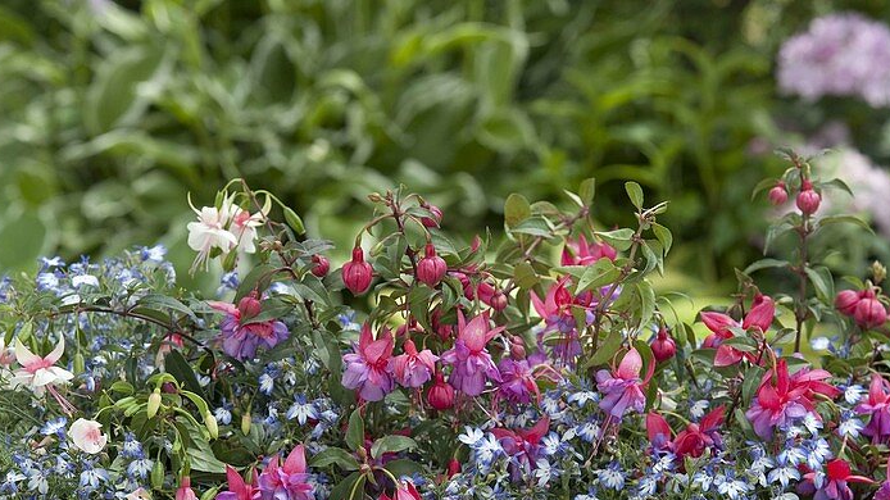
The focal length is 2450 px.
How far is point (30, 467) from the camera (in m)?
1.54
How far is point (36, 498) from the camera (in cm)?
154.5
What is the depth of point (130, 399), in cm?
156.9
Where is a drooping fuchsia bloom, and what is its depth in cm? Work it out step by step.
Pixel: (788, 396)
Edges: (752, 421), (827, 372)
Size in pixels = sqrt((827 - 752)^2 + (421 - 372)^2) = 90 px
Physical size: about 5.9 cm
Distance = focal length * physical size / size in pixels = 2450 * 5.9 / 90 = 160.6 cm
